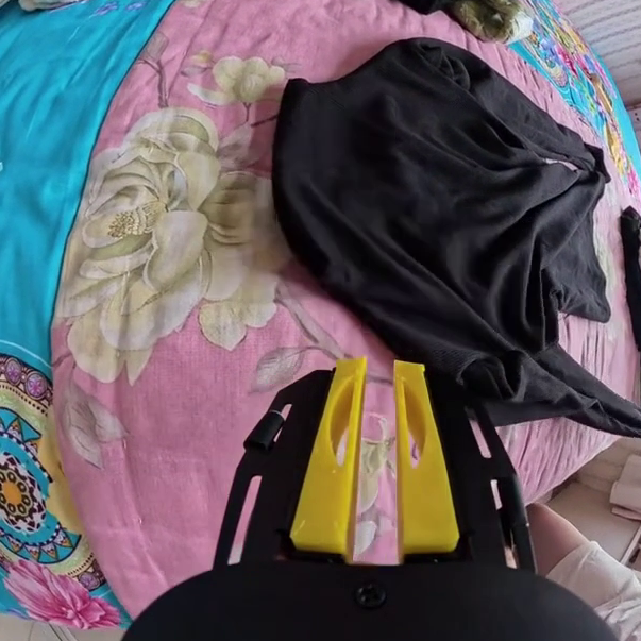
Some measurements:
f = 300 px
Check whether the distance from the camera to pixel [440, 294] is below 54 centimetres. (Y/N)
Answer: Y.
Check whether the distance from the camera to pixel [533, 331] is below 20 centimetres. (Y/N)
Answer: N.
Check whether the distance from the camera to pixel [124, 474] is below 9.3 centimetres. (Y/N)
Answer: N.
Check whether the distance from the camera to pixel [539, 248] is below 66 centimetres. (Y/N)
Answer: Y.
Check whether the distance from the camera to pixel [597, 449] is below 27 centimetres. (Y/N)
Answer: N.
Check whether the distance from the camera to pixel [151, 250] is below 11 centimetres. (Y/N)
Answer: N.
